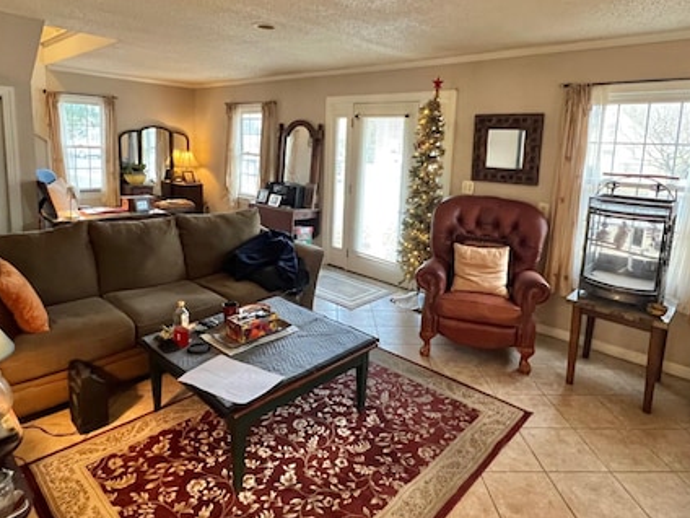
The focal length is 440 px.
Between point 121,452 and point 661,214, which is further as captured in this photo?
point 661,214

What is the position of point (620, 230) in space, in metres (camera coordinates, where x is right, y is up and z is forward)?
(1.80, 0.20, 2.80)

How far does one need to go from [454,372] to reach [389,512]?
1247mm

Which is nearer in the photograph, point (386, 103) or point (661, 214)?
point (661, 214)

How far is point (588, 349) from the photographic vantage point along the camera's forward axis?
3.24 meters

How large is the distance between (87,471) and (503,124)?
138 inches

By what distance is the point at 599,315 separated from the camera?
8.85ft

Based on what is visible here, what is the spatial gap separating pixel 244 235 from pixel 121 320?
1249 millimetres

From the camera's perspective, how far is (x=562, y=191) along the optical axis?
325 centimetres

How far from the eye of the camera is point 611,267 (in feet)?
9.35

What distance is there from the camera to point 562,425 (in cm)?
248

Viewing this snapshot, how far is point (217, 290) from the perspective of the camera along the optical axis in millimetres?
3140

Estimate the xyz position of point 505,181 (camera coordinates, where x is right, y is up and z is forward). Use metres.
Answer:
(1.36, 0.67, 3.60)

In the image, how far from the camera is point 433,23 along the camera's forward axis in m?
2.67

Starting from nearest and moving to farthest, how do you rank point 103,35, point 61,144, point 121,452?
point 121,452
point 103,35
point 61,144

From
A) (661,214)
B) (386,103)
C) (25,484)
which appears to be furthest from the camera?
(386,103)

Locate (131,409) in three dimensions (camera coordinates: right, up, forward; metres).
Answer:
(-1.15, -0.79, 2.49)

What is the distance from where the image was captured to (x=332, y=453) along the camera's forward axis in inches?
87.1

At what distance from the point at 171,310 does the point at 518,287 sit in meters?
2.24

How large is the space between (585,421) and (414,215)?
6.67ft

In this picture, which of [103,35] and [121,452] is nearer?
[121,452]

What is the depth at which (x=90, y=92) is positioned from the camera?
18.4 feet

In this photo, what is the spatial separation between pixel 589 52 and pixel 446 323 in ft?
7.28
